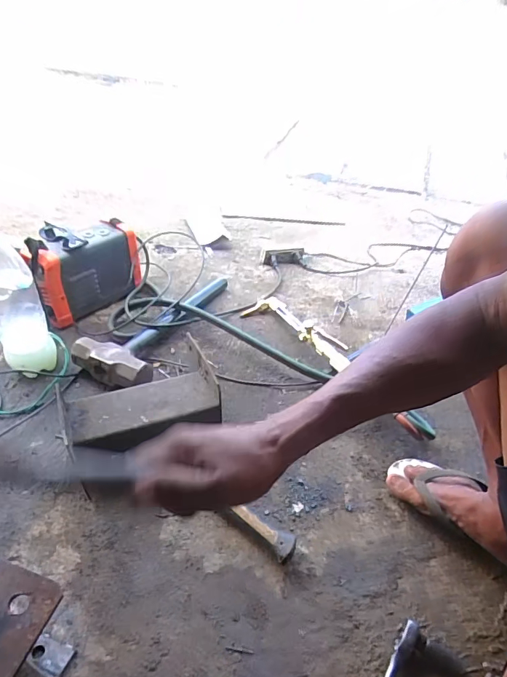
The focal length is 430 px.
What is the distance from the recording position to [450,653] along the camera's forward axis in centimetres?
47.6

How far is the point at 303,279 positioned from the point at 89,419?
28.21 inches

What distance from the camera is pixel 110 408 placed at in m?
0.67

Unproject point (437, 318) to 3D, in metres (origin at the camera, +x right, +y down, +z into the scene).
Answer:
(0.165, -0.016, 0.390)

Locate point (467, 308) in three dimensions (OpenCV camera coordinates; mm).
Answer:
(188, -25, 383)

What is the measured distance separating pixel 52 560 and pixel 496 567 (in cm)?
62.0

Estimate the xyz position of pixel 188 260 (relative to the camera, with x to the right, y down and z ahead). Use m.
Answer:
(-0.182, -0.210, 1.247)

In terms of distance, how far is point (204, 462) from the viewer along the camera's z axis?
31.8 centimetres

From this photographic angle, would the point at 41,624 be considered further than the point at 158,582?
No

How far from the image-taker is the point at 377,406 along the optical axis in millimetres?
375

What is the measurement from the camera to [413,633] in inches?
18.47

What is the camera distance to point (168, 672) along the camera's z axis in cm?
46.5

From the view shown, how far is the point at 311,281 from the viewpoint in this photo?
1180 millimetres

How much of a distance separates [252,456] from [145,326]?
656mm

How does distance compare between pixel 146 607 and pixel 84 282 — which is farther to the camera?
pixel 84 282

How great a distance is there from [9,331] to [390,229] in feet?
4.31

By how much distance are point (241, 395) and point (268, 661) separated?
45.2 cm

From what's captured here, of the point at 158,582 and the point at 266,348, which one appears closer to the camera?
the point at 158,582

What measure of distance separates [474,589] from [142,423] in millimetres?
523

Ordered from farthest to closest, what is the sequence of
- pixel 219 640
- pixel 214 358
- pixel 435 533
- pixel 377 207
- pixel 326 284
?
pixel 377 207 → pixel 326 284 → pixel 214 358 → pixel 435 533 → pixel 219 640

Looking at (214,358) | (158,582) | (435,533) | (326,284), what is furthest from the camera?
(326,284)

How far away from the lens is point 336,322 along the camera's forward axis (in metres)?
1.02

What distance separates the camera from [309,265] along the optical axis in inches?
49.90
